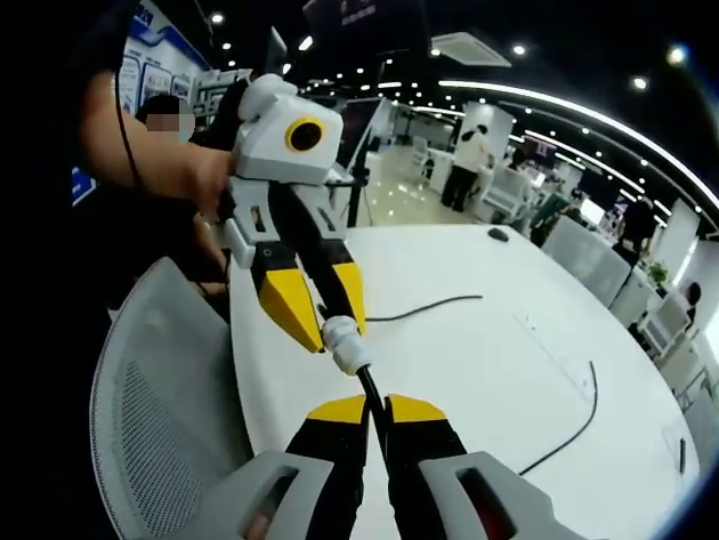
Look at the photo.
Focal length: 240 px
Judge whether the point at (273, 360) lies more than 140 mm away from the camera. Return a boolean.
true

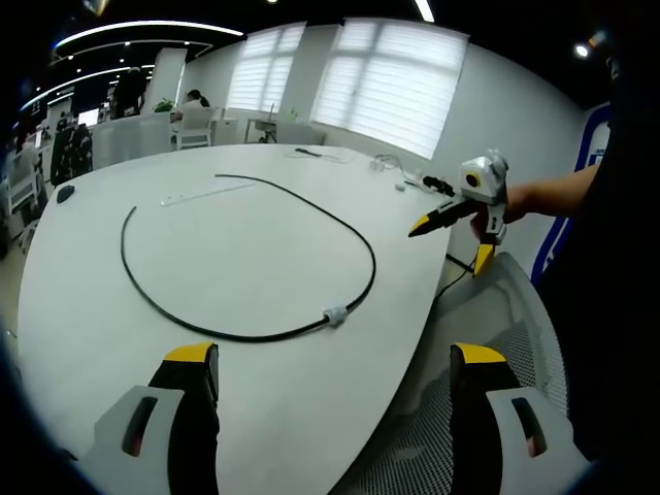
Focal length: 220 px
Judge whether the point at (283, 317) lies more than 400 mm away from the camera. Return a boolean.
false

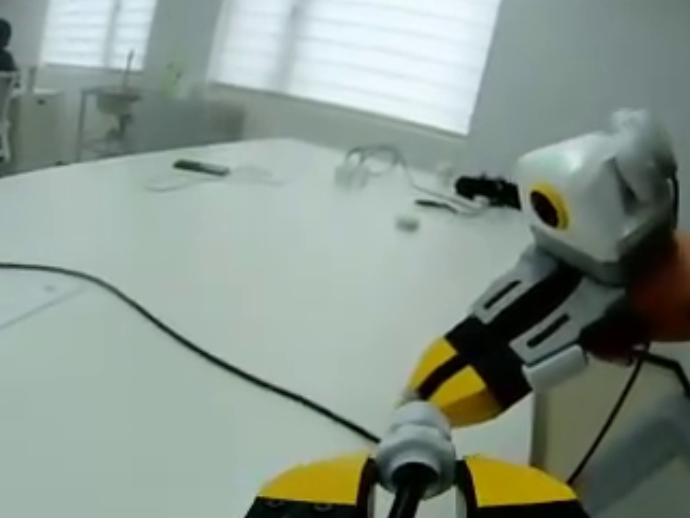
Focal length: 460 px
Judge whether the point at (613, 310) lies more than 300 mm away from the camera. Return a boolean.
false

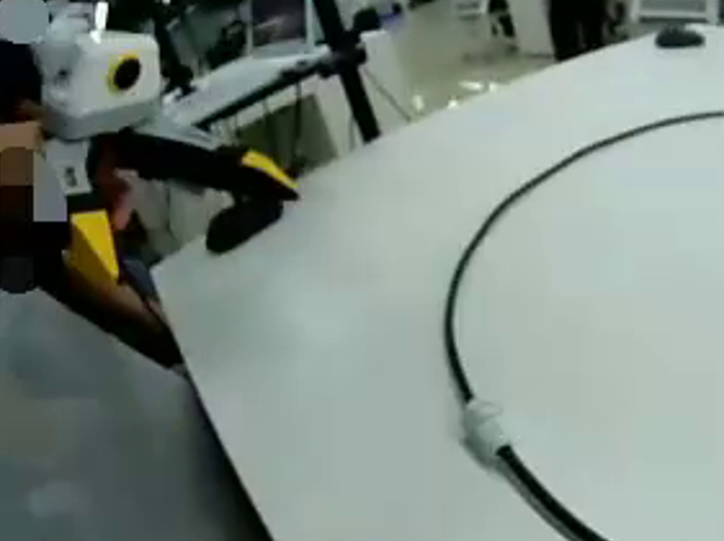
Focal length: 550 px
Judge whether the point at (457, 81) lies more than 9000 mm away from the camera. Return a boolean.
false

